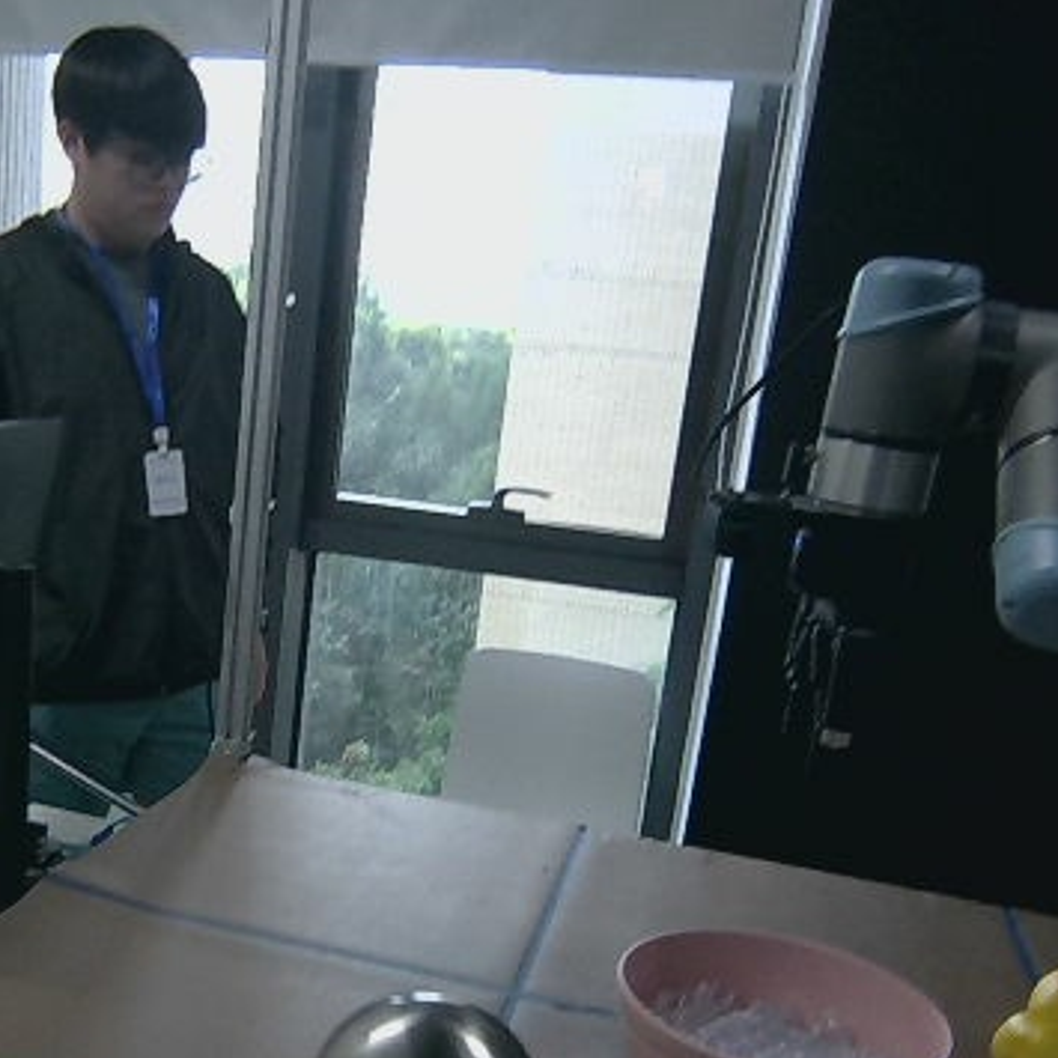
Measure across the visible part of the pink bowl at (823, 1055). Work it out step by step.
Actual size ≈ 18.3 cm
Endpoints: (633, 1055), (949, 1055)
Apparent size = 949 − 633 = 316 px
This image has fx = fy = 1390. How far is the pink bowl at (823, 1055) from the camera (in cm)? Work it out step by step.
Distance = focal length × actual size / apparent size = 1390 × 18.3 / 316 = 80.5 cm
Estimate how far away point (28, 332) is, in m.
1.76
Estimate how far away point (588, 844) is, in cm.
135.5
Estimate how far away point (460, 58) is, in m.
2.40
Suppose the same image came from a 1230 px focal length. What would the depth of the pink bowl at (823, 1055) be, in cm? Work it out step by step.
Distance = focal length × actual size / apparent size = 1230 × 18.3 / 316 = 71.2 cm
